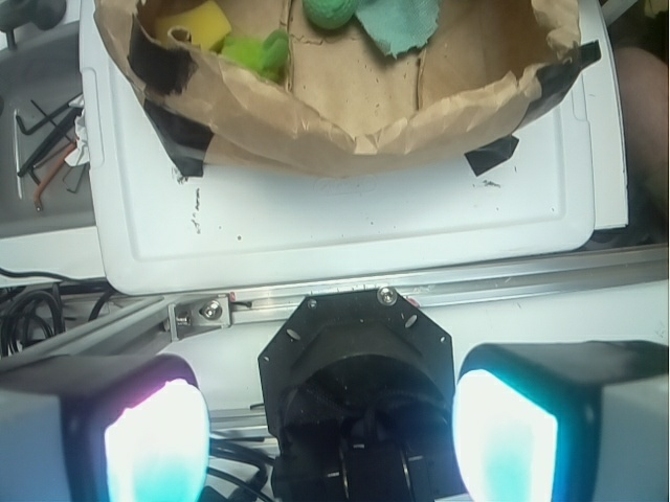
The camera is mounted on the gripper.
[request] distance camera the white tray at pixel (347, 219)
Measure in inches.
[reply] Somewhere near 11.1 in.
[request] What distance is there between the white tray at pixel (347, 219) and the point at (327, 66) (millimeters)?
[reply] It's about 124 mm.
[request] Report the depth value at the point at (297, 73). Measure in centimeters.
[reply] The point at (297, 73) sits about 27.1 cm away.
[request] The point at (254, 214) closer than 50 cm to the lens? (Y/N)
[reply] Y
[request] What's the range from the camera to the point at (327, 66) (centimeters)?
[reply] About 27.2 cm.
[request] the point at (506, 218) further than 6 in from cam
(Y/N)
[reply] Y
